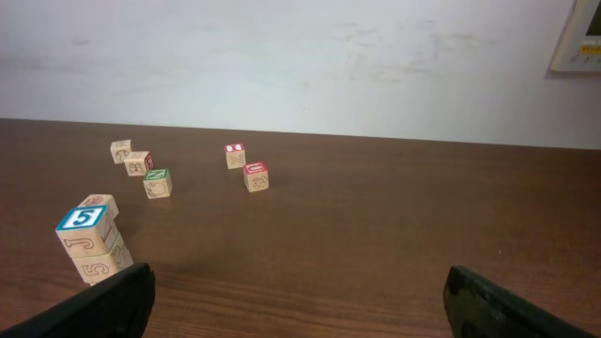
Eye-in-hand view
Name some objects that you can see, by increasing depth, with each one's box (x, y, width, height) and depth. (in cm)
wooden alphabet block: [55, 206, 63, 52], 24.1 cm
wooden alphabet block: [72, 234, 61, 50], 26.3 cm
wooden alphabet block: [78, 194, 41, 25], 38.1 cm
wooden alphabet block: [143, 169, 29, 30], 42.6 cm
wooden alphabet block: [243, 161, 26, 31], 44.3 cm
wooden alphabet block: [124, 151, 30, 26], 47.5 cm
wooden alphabet block: [224, 144, 22, 25], 49.9 cm
wooden alphabet block: [110, 140, 22, 23], 51.3 cm

